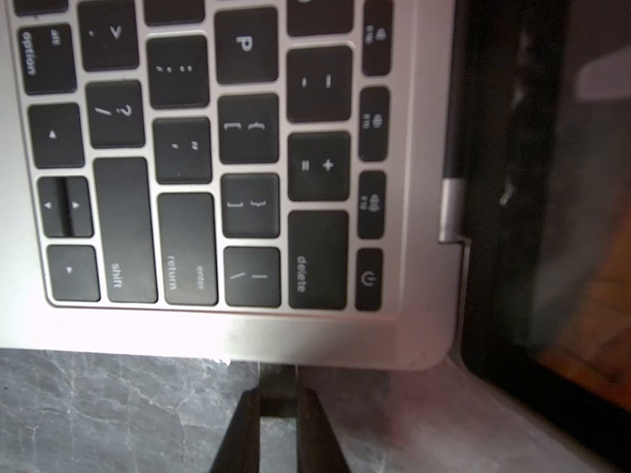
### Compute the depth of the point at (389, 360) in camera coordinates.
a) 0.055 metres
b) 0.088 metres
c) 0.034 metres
b

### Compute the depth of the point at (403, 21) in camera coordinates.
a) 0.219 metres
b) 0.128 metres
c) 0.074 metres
c

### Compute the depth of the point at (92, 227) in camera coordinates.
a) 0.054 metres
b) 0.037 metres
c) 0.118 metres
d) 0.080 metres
d

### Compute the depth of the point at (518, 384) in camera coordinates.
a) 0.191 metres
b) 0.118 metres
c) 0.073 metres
c

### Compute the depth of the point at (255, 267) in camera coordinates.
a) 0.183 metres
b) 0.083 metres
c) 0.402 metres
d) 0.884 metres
b

